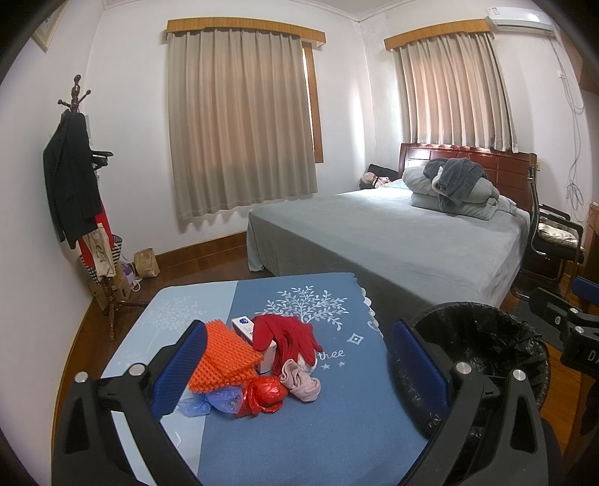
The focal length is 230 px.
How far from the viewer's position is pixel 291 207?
5.612 ft

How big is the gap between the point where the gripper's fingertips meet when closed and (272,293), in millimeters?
456

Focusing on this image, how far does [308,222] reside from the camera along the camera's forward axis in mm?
1313

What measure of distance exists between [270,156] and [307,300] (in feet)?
6.500

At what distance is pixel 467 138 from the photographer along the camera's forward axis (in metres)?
1.690

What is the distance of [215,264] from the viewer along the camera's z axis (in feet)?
6.895

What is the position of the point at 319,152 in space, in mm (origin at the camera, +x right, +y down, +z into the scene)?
(240, -1220, 2530)

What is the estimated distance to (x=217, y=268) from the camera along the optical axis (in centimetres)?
200.3

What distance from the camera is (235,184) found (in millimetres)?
2107

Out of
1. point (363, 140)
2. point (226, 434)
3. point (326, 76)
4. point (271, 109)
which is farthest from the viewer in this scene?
point (363, 140)

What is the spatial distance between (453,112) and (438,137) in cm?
38.3

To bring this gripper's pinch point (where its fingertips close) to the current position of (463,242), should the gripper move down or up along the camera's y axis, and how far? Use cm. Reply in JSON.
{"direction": "up", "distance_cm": 9.1}

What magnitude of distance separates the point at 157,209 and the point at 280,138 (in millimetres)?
1411

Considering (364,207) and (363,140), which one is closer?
(364,207)

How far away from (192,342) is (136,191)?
2.212 metres

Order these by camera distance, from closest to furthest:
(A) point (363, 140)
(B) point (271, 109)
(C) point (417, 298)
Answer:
1. (C) point (417, 298)
2. (B) point (271, 109)
3. (A) point (363, 140)

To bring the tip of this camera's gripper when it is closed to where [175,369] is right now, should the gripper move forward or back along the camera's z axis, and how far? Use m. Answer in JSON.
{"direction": "back", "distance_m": 0.055}

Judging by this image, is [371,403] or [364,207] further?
[364,207]

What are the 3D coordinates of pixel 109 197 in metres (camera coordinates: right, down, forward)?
(-1.731, -0.525, 1.515)

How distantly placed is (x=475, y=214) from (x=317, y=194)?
6.010ft

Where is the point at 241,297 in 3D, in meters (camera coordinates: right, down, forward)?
(-0.148, 0.108, 0.572)

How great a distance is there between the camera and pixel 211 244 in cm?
220.5

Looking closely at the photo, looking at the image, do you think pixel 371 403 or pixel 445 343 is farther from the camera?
pixel 445 343

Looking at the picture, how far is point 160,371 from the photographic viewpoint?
68 mm

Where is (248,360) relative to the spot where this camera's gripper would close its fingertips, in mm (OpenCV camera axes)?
(-71, 112, 159)

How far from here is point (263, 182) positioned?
2223 millimetres

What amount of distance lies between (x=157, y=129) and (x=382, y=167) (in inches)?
110.48
